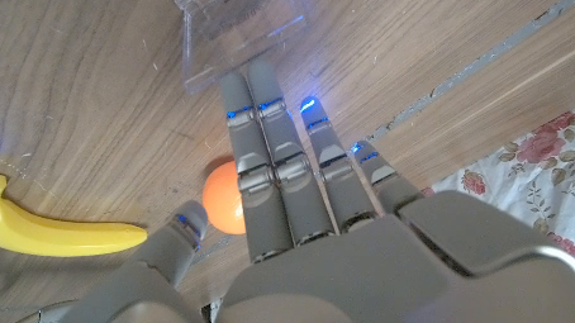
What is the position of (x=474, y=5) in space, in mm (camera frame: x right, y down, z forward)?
(159, -121, 230)

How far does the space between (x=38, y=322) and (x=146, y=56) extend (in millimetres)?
341

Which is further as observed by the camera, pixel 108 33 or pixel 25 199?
pixel 25 199

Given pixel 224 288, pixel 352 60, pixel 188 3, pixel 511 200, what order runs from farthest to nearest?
pixel 224 288
pixel 511 200
pixel 352 60
pixel 188 3

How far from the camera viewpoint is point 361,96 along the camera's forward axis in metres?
0.291

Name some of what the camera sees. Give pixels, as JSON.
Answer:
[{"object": "clear lid", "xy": [241, 22]}]

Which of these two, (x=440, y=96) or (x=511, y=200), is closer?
(x=440, y=96)

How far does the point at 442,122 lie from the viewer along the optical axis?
36.4cm

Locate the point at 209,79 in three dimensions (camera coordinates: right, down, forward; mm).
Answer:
(-61, -61, 234)

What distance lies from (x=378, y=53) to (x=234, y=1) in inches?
5.16

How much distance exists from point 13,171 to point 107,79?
14.0 centimetres

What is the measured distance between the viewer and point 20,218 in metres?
0.301

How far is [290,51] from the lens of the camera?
0.752ft

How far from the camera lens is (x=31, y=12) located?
0.174 metres

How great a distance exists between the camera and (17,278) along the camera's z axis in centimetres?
44.2

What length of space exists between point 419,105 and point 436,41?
8.5 cm

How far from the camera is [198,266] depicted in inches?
23.35

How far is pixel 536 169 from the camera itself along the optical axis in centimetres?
42.4
